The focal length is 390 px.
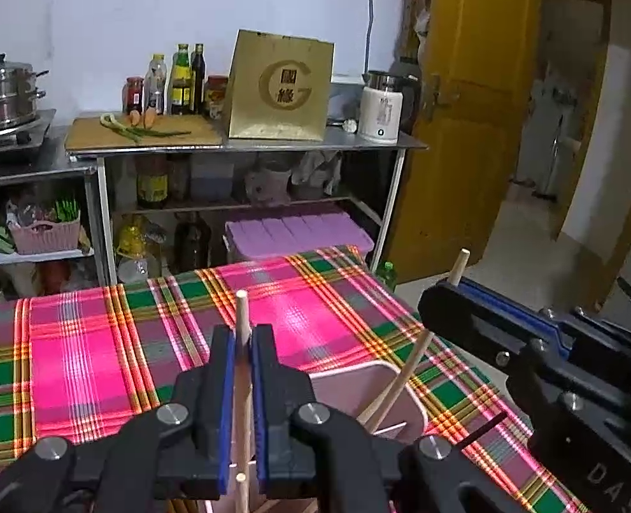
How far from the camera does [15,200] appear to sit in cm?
87.9

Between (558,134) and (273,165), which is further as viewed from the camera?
(558,134)

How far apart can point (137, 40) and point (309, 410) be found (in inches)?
56.76

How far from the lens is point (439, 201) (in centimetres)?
167.6

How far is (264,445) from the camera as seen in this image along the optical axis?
7.5 cm

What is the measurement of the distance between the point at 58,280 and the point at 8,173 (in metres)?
0.46

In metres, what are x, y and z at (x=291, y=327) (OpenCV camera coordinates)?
(-0.029, 0.091, 0.499)

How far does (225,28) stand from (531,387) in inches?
58.91

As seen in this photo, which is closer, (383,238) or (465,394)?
(465,394)

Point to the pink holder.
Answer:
(398, 409)

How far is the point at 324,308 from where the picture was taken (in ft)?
1.77

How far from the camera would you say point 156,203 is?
134.1 centimetres

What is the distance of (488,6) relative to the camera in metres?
1.28

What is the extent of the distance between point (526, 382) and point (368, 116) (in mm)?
1260

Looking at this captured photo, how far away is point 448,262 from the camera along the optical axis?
199.6 centimetres

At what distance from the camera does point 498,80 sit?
1515mm

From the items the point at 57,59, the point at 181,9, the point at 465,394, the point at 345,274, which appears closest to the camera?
the point at 465,394

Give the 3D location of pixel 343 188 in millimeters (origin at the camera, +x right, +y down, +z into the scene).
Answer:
(125, -290, 1689)
